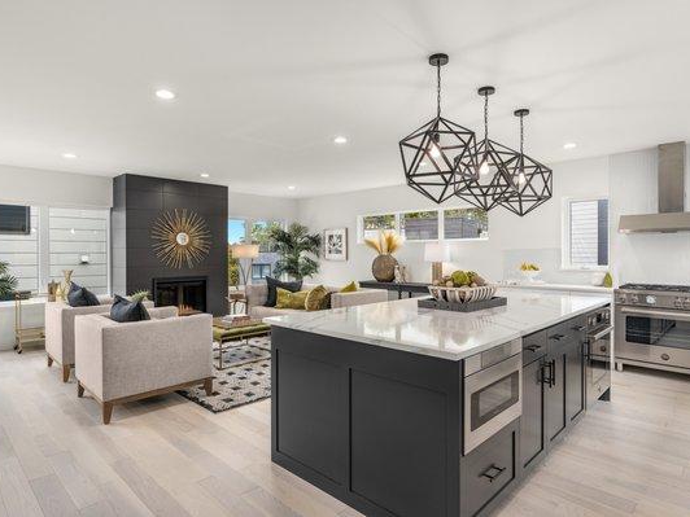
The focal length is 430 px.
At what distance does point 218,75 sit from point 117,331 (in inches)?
79.7

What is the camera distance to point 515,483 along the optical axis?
221 cm

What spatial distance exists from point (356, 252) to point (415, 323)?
5.99 m

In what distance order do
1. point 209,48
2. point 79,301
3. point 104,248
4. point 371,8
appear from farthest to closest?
point 104,248 > point 79,301 > point 209,48 > point 371,8

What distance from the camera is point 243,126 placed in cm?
415

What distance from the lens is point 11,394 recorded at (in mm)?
3909

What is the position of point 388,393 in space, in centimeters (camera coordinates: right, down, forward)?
(20, 63, 198)

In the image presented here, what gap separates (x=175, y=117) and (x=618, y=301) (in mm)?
4902

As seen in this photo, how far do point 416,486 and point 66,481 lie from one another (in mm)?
1992

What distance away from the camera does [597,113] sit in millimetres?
3723

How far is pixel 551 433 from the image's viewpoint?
8.57 feet

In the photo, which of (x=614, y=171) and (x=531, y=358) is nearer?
(x=531, y=358)

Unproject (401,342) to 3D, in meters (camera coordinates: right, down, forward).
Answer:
(0.25, 0.37, 1.88)

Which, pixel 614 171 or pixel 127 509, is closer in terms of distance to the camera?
pixel 127 509

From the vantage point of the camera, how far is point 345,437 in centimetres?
216

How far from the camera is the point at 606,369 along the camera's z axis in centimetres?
352

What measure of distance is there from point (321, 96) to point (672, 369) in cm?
441

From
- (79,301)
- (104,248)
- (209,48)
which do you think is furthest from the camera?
(104,248)

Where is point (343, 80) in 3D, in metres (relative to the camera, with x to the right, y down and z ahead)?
(-0.01, -1.27, 3.06)

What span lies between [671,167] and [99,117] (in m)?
5.82

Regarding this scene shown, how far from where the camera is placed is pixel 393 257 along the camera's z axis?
7654 millimetres

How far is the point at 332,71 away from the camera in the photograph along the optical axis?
115 inches
